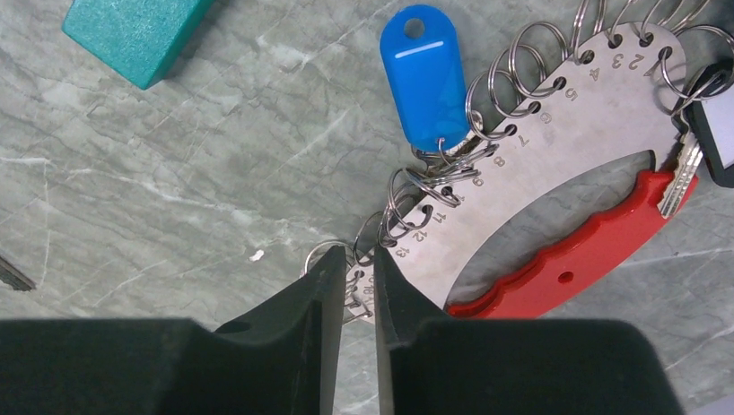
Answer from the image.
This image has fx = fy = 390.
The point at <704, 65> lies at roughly 12.4 cm from the camera.
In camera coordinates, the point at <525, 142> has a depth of 13.6 cm.
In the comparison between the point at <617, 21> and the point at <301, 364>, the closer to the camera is the point at <301, 364>.
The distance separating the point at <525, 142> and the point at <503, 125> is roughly 1.1 cm.
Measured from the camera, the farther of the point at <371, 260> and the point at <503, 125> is the point at <371, 260>.
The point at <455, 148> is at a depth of 13.6 cm.
